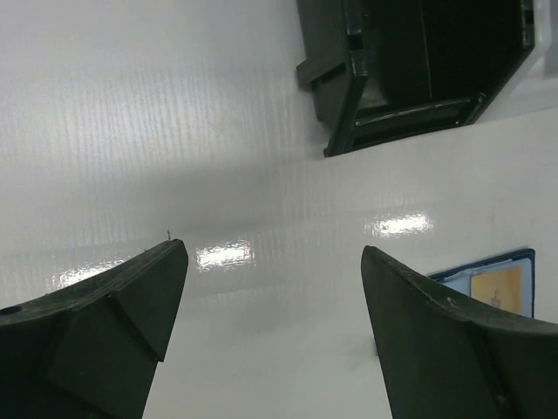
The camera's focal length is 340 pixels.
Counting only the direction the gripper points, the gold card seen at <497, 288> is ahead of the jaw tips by 6 centimetres.
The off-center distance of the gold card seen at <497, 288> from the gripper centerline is 20 centimetres to the right.
